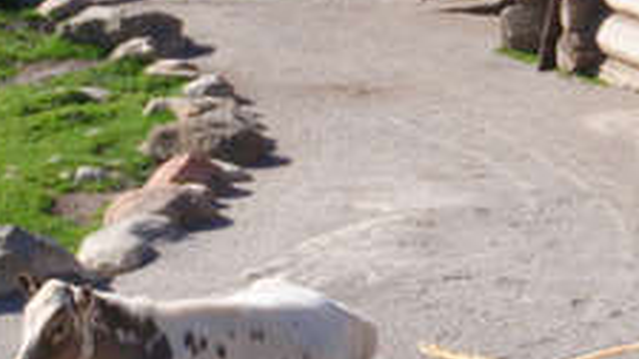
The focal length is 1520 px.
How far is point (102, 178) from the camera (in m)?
10.426
